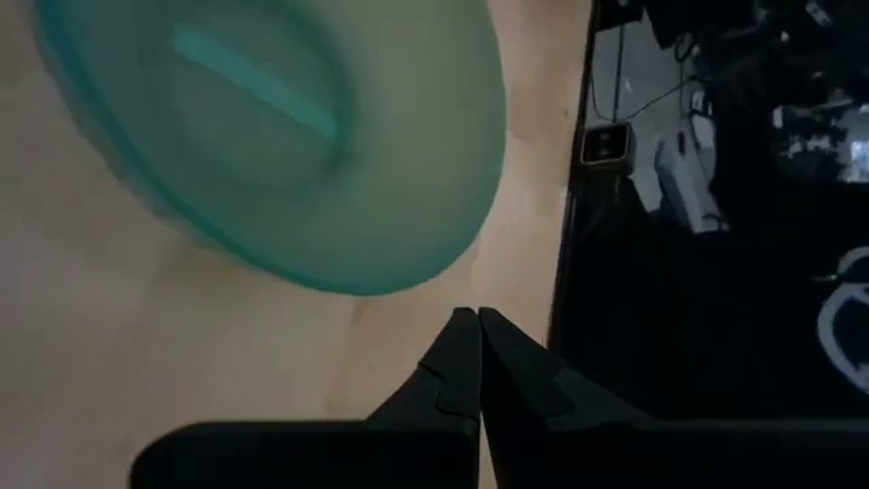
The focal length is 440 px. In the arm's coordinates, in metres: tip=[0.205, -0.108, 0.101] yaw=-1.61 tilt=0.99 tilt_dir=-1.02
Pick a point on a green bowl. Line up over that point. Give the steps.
Green bowl: at (293, 120)
Where the gripper would land: (235, 319)
Error right in the picture ≈ 0.020 m
Error up in the picture ≈ 0.094 m
Picture right, in the arm's axes = (cos(yaw), sin(yaw)) = (cos(-1.61), sin(-1.61)) = (-0.039, -0.999)
Picture up, in the arm's axes = (-sin(yaw), cos(yaw)) = (0.999, -0.039)
Move = error right × picture right + error up × picture up = 0.020 × (-0.039, -0.999) + 0.094 × (0.999, -0.039) = (0.093, -0.024) m
Goal = tip + move = (0.205, -0.108) + (0.093, -0.024) = (0.298, -0.132) m
Length of the move = √(0.093² + (-0.024)²) = 0.096 m
Lined up already (within 0.02 m)? 0.096 ≥ 0.02, so no
